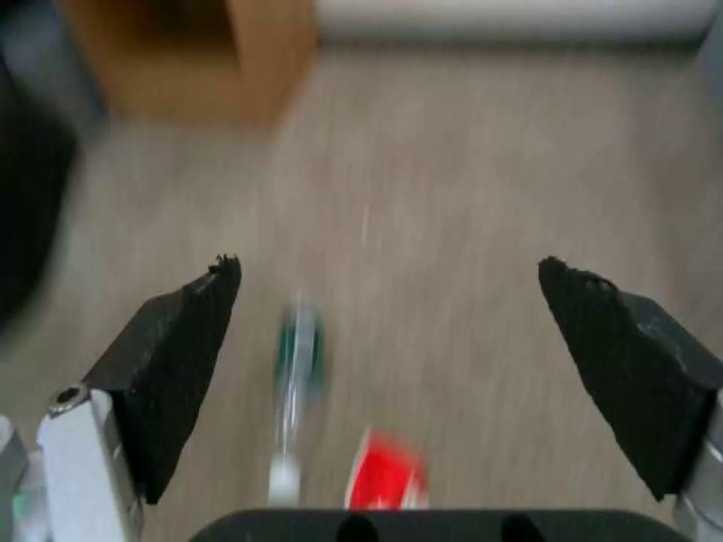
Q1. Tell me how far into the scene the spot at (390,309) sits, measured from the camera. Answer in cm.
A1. 46.7 centimeters

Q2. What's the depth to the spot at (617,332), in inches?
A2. 3.5 inches

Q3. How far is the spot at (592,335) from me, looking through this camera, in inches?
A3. 3.9 inches

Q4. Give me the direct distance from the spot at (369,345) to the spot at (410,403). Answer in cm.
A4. 7.2 centimeters

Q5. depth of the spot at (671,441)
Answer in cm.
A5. 7.5 centimeters

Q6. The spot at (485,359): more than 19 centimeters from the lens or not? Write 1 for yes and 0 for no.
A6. 1

